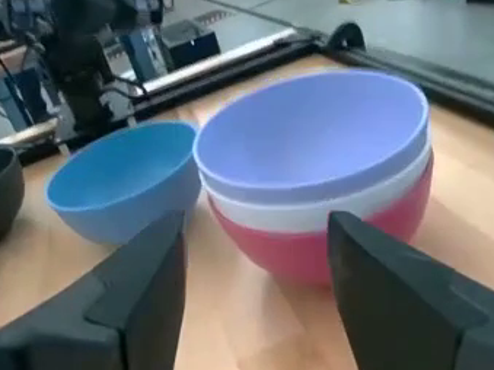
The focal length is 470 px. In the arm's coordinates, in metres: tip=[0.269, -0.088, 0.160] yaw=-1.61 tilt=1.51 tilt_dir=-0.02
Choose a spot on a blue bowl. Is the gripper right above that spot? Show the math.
Blue bowl: at (126, 181)
Going straight down, the gripper lands: below the picture
Gap right in the picture: about -0.154 m
Gap up in the picture: about 0.349 m
Picture right, in the arm's axes = (cos(yaw), sin(yaw)) = (cos(-1.61), sin(-1.61)) = (-0.039, -0.999)
Picture up, in the arm's axes = (-sin(yaw), cos(yaw)) = (0.999, -0.039)
Move = gap right * picture right + gap up * picture up = -0.154 * (-0.039, -0.999) + 0.349 * (0.999, -0.039) = (0.355, 0.140) m
New position = tip + move = (0.269, -0.088) + (0.355, 0.140) = (0.624, 0.052) m
Length of the move = sqrt(0.355^2 + 0.140^2) = 0.382 m
Lined up (within 0.02 m)? 0.382 >= 0.02, so no
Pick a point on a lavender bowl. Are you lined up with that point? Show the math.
Lavender bowl: at (324, 134)
Going straight down, the gripper lands: below the picture
Gap right in the picture: about 0.047 m
Gap up in the picture: about 0.252 m
Picture right, in the arm's axes = (cos(yaw), sin(yaw)) = (cos(-1.61), sin(-1.61)) = (-0.039, -0.999)
Picture up, in the arm's axes = (-sin(yaw), cos(yaw)) = (0.999, -0.039)
Move = gap right * picture right + gap up * picture up = 0.047 * (-0.039, -0.999) + 0.252 * (0.999, -0.039) = (0.250, -0.057) m
New position = tip + move = (0.269, -0.088) + (0.250, -0.057) = (0.519, -0.145) m
Length of the move = sqrt(0.250^2 + (-0.057)^2) = 0.256 m
Lined up (within 0.02 m)? 0.256 >= 0.02, so no
